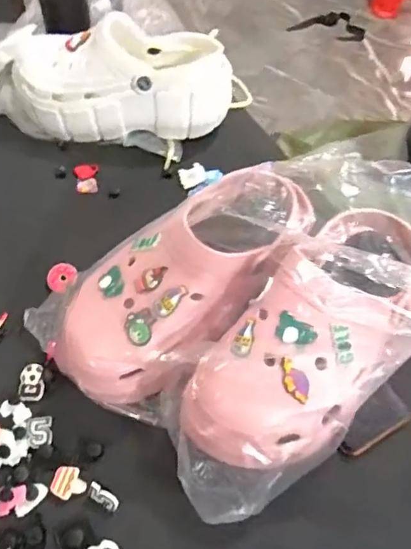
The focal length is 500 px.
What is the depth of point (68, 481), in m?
0.40
